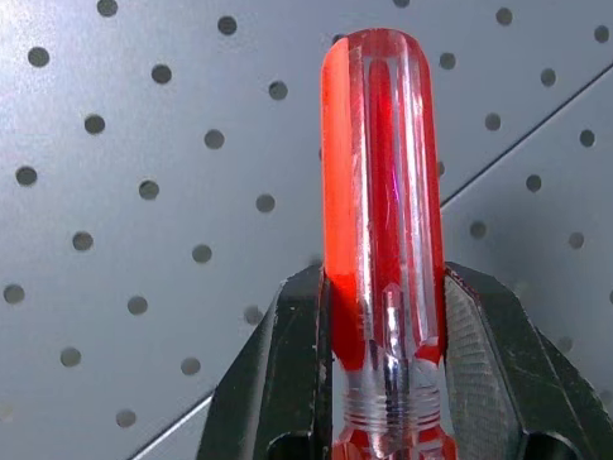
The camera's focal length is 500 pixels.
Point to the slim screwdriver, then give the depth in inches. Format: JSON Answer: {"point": [386, 259], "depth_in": 3.6}
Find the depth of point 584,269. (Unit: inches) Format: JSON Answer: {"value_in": 7.6}
